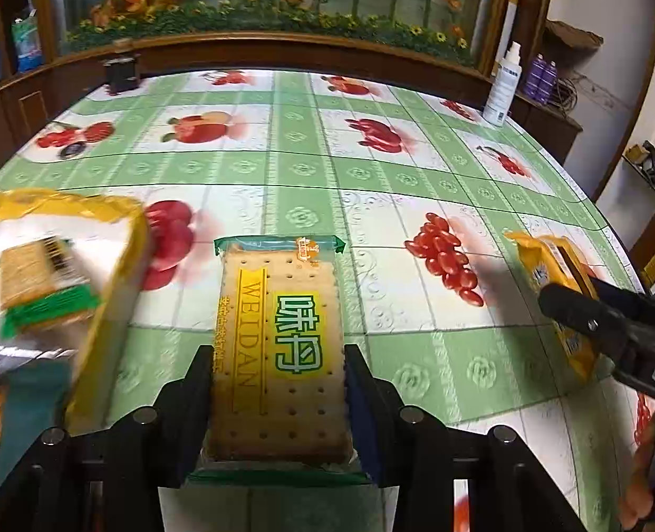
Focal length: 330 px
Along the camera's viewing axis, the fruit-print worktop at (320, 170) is 0.286 m out.
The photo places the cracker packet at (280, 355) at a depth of 0.108 m.
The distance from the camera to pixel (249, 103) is 0.384 m.
